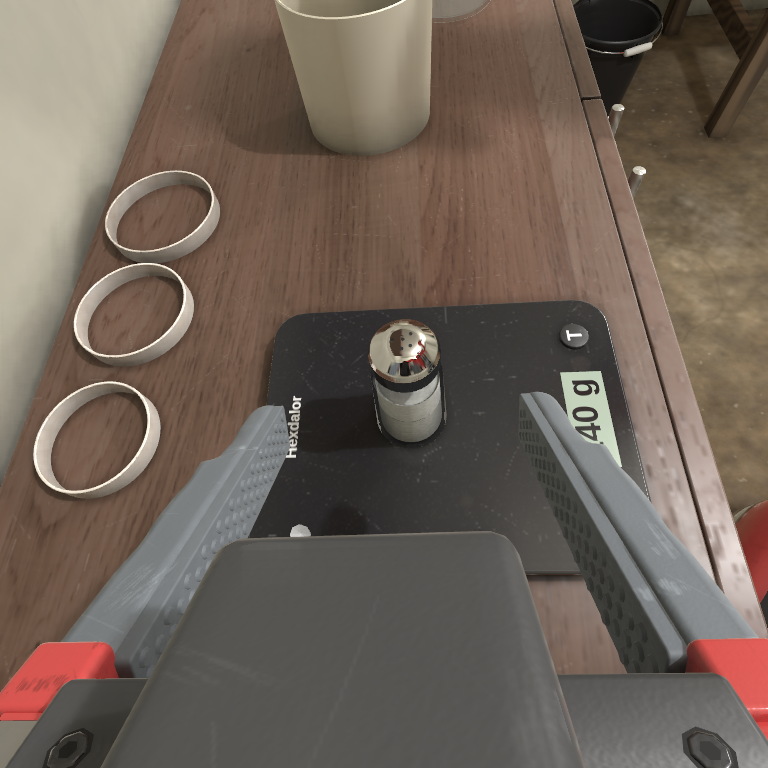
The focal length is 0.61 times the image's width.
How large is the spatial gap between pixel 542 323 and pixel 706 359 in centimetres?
116.1

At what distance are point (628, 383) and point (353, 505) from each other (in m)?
0.19

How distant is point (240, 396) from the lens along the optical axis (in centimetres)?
32.8

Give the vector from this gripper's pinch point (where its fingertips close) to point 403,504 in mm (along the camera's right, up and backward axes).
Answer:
(5, -54, -98)

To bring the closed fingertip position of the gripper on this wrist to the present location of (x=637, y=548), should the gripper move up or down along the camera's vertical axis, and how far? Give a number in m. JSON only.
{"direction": "down", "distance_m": 0.017}

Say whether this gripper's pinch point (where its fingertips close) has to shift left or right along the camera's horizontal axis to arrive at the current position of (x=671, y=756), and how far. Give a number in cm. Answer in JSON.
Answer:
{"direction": "right", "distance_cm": 2.3}

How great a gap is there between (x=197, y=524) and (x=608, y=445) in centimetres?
23.4

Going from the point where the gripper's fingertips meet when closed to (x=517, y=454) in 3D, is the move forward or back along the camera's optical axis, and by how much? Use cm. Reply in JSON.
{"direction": "forward", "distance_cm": 10.4}

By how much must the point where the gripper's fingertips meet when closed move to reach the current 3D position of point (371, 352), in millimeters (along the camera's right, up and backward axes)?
(-12, 27, -49)

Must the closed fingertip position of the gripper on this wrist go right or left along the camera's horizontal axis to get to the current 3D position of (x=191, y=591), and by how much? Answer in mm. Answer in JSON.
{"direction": "left", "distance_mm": 44}

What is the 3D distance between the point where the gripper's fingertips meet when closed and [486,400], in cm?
13.4

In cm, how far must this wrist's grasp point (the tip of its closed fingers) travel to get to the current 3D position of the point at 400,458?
11.4

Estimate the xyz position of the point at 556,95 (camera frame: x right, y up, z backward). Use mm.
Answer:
(158, 264, -437)

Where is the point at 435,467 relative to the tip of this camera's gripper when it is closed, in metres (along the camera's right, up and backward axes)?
(0.024, -0.035, -0.106)

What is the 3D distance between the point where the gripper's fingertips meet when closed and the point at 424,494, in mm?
112

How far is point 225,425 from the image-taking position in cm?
31.9

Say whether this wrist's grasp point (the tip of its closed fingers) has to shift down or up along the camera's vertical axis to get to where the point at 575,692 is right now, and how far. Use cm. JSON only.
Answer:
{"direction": "down", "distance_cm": 2.2}

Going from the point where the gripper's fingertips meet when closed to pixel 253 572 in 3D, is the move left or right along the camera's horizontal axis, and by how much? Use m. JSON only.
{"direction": "left", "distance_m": 0.018}

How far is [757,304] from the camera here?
1.27 meters

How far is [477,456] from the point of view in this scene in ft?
0.90
